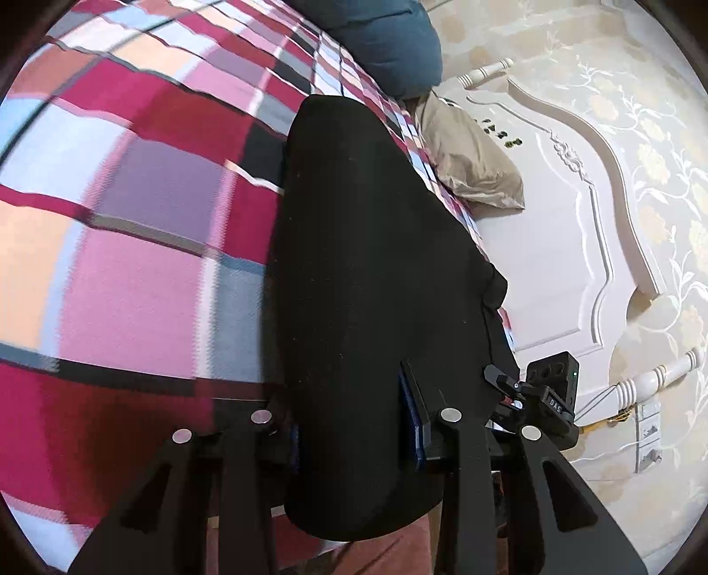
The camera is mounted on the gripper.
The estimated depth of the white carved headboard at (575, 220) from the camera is 57cm.
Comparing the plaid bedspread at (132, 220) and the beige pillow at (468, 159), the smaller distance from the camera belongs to the plaid bedspread.
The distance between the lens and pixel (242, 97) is 16cm.
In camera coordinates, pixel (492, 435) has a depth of 7cm.
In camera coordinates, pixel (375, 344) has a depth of 10cm.
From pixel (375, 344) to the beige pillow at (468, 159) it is 66cm.
